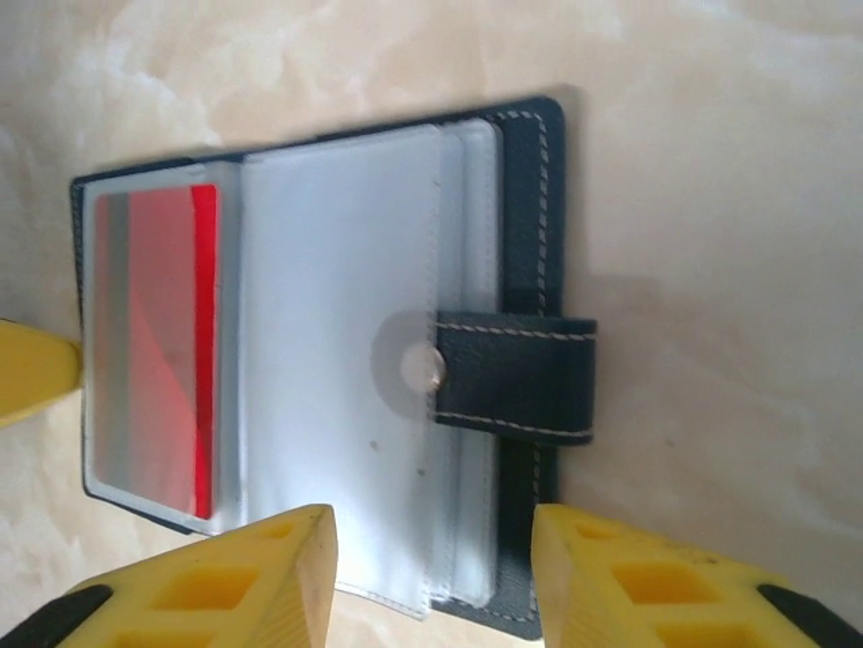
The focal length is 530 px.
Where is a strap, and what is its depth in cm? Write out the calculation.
Location: (519, 370)
Edge pixels: (447, 376), (594, 382)
Span in pixels = sqrt((594 - 447)**2 + (382 - 376)**2) = 147 px
True span ~ 2.7 cm
Depth = focal length * true span / span in pixels = 530 * 2.7 / 147 = 9.7 cm
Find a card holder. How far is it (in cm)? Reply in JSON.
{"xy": [502, 338], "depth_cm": 9.6}
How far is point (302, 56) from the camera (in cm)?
13.2
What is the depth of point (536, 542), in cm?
9.0
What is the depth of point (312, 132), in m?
0.131
